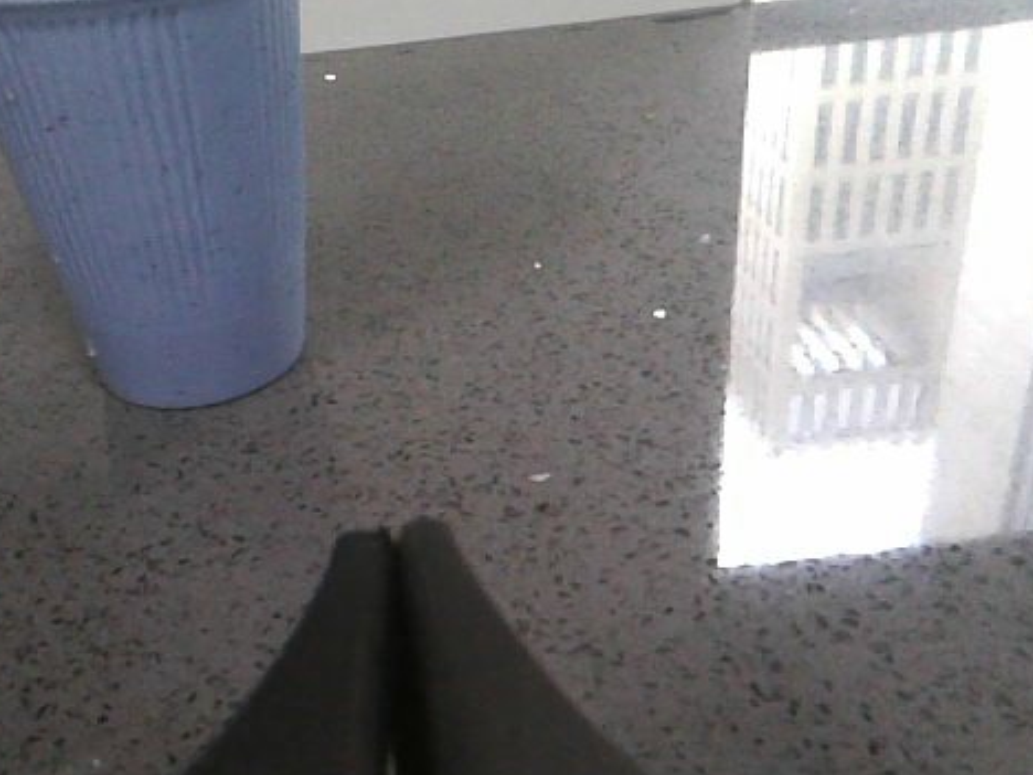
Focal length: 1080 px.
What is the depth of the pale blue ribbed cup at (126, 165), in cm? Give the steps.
Physical span ≈ 6.6 cm
Opposite edges: (12, 169), (303, 161)
Span in pixels = √((303 - 12)² + (169 - 161)²) = 291 px
Depth = focal length · physical span / span in pixels = 1080 · 6.6 / 291 = 24.5 cm
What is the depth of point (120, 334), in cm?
26.2
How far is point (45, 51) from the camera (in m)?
0.219
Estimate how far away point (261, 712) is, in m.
0.079
